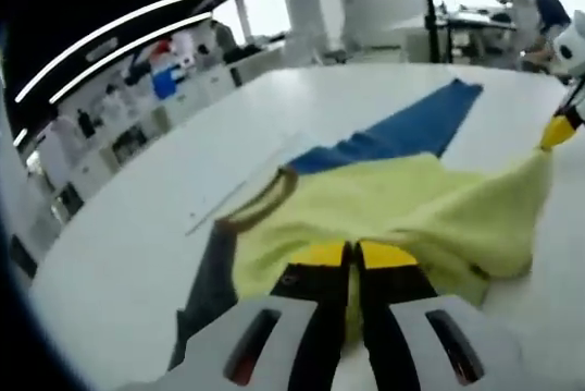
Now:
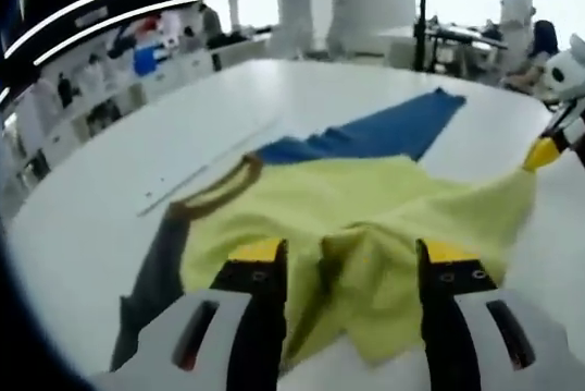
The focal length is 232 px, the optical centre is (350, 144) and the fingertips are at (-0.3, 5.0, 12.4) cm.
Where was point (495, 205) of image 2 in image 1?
[515, 190]
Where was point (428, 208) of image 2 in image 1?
[452, 202]
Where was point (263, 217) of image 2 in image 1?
[304, 224]
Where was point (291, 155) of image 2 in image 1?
[323, 162]
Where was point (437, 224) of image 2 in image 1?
[461, 216]
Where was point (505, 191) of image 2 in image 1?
[524, 174]
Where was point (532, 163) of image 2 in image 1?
[547, 143]
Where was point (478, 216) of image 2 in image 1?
[501, 203]
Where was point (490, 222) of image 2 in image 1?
[512, 209]
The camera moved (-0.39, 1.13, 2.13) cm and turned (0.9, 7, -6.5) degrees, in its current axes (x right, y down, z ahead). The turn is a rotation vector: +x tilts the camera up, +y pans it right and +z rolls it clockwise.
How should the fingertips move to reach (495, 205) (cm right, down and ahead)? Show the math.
Same point in image 1: (515, 190)
Lens distortion: too large to triangulate
Depth by eye ≈ 19.4 cm
Right of the camera ≈ 14.6 cm
Down from the camera ≈ 6.1 cm
Offset = (right, down, depth) - fingertips = (14.6, 6.1, 19.4) - (-0.3, 5.0, 12.4) = (14.9, 1.1, 7.0) cm
Between the fingers? no
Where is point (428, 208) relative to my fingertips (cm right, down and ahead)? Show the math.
Same point in image 1: (452, 202)
Lens distortion: too large to triangulate
Depth by eye ≈ 18.9 cm
Right of the camera ≈ 6.9 cm
Down from the camera ≈ 5.6 cm
Offset = (right, down, depth) - fingertips = (6.9, 5.6, 18.9) - (-0.3, 5.0, 12.4) = (7.2, 0.6, 6.5) cm
Between the fingers? no
